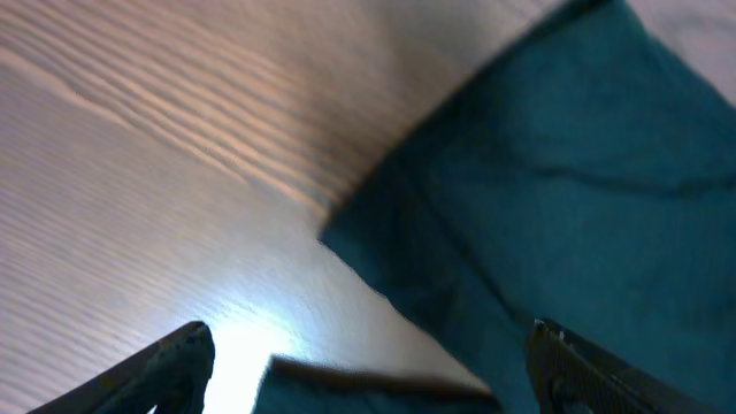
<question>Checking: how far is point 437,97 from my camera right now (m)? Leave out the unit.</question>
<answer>0.261</answer>
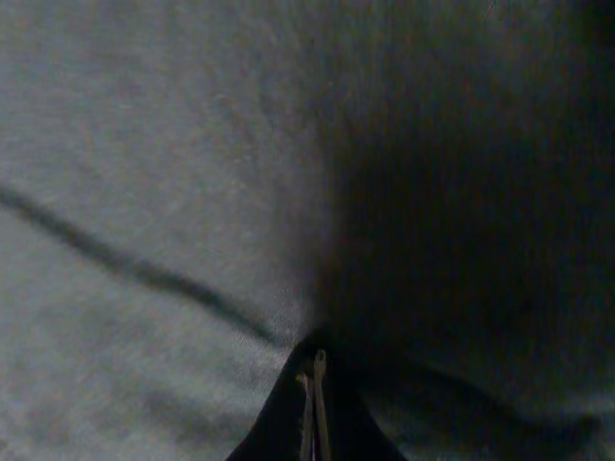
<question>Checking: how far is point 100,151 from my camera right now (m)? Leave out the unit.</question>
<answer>0.095</answer>
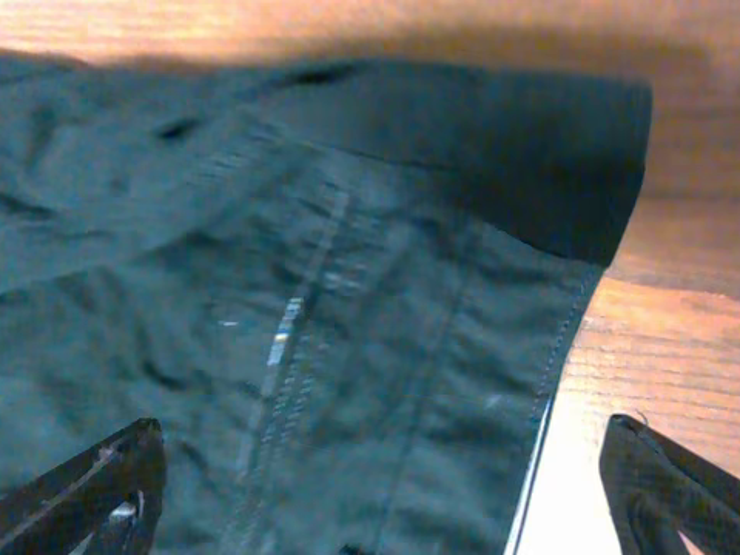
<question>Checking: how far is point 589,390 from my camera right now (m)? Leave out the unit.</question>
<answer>0.175</answer>
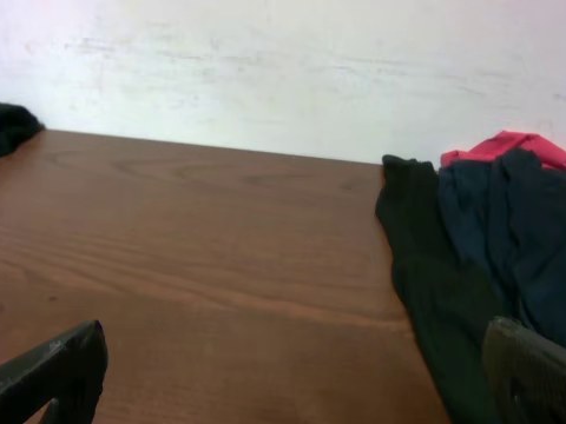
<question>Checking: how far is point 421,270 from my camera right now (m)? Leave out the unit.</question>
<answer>0.336</answer>
